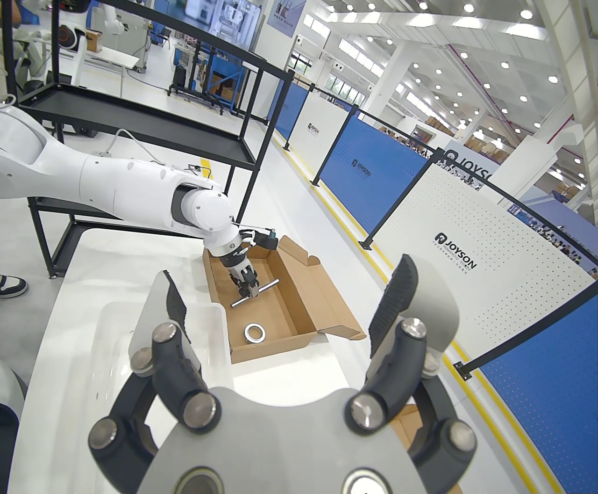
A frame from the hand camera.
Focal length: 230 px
farthest of point (370, 257) and point (80, 116)	point (370, 257)
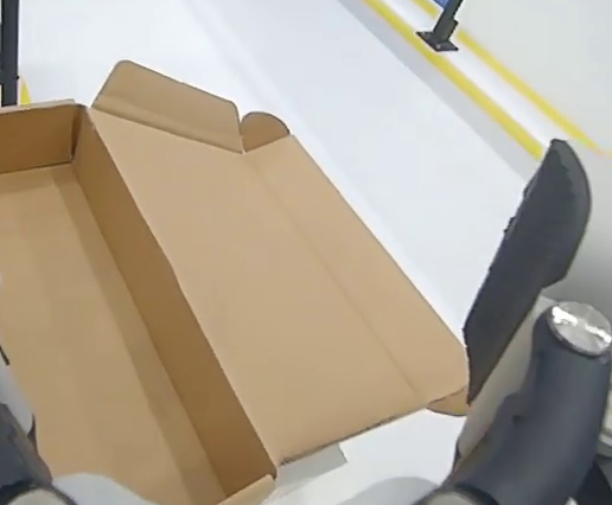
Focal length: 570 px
farthest of point (432, 51) and point (29, 97)	point (432, 51)
